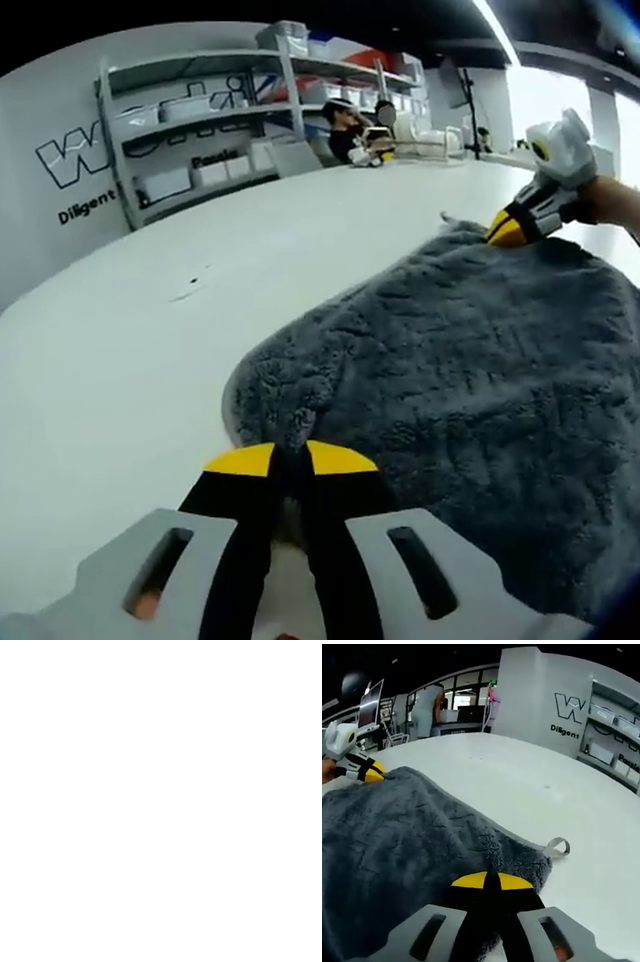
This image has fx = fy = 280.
Input: Report the depth value at the point at <498, 261>. I need it in cm. A rough figure will do.
Output: It's roughly 22 cm from the lens.
Input: what depth is the white table at <123, 347> at
I need it in cm. A rough figure will do.
Output: It's roughly 21 cm from the lens.
Input: Kindly provide the distance between the person at <343, 131> and the white table at <123, 347>. I need it in cm. A rough figure will do.
Output: Just about 225 cm.
